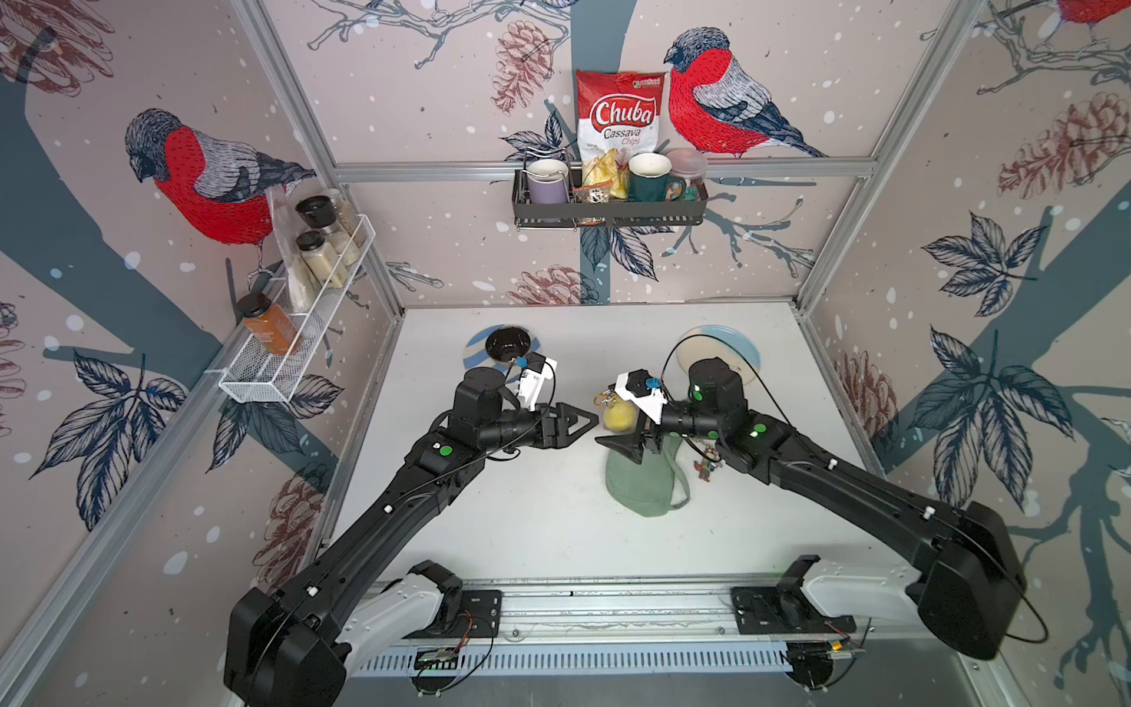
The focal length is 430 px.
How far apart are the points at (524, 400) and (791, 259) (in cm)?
93.2
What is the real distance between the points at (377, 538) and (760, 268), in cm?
114.0
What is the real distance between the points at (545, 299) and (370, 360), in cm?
51.1
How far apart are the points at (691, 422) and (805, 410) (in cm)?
53.4
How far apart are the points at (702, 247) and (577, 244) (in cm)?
34.4
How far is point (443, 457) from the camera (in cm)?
54.4
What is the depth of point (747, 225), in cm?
112.2
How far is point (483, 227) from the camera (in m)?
1.102
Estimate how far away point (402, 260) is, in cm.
116.1
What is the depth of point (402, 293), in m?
1.248
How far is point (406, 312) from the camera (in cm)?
124.7
